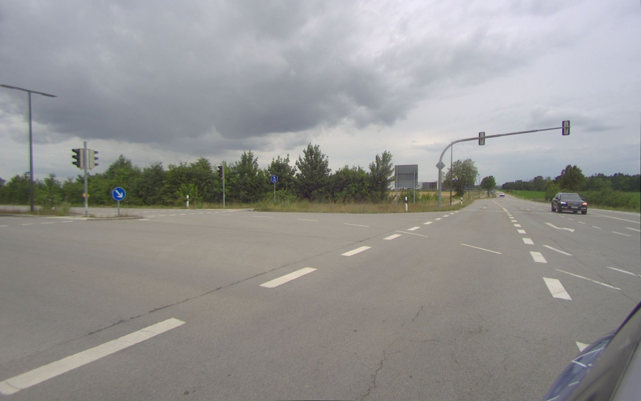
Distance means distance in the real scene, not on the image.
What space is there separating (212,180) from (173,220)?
1706 cm

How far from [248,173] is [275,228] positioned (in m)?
21.9

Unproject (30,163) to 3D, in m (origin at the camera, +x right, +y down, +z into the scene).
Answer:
(-16.07, -1.79, 18.64)

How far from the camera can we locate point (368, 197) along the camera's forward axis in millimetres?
37592

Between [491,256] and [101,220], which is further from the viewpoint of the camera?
[101,220]

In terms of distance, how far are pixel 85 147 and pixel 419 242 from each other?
16.4 meters

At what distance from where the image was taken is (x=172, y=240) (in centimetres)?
888

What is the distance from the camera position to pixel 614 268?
6.59 m

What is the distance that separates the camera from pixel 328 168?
37163mm

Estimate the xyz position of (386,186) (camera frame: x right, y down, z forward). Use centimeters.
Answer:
(792, -110, 3720)

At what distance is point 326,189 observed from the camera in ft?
118

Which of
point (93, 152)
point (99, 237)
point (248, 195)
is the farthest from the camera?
point (248, 195)

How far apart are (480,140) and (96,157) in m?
26.6

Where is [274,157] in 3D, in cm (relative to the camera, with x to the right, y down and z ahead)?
(-441, -401, 3530)

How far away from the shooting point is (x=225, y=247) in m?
8.03

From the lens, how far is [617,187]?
5076cm

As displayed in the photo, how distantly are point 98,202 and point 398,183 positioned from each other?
2853 cm

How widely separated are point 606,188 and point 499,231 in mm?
56444

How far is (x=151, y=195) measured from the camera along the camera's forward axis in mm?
30895

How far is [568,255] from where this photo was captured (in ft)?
26.0

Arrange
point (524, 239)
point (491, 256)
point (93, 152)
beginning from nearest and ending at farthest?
1. point (491, 256)
2. point (524, 239)
3. point (93, 152)

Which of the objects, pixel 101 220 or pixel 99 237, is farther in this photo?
pixel 101 220

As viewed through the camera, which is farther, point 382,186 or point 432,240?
point 382,186
